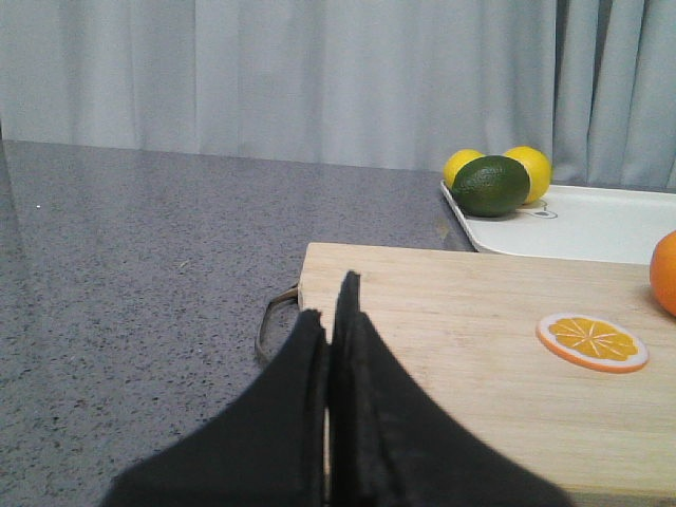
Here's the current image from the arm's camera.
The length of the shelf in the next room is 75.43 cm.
Question: quick q: pixel <546, 105> farther from cam than pixel <78, 319>? Format: JSON
Answer: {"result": true}

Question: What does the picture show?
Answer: Your dark gripper is over a light wooden board with an orange slice on it, on a speckled dark grey surface, with a white board holding yellow and dark green fruit and a pale curtain behind.

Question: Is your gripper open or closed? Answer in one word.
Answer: Closed

Question: Which sits closer to the camera, pixel <370, 115> or pixel <38, 299>, in this frame? Format: JSON
Answer: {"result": "pixel <38, 299>"}

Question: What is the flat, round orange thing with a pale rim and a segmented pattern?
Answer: It looks like a slice of orange.

Question: Say whether the metal handle at <273, 318> sits closer to the lens than pixel <318, 235> does. Format: JSON
Answer: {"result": true}

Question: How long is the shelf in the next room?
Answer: The shelf in the next room is 75.43 cm long.

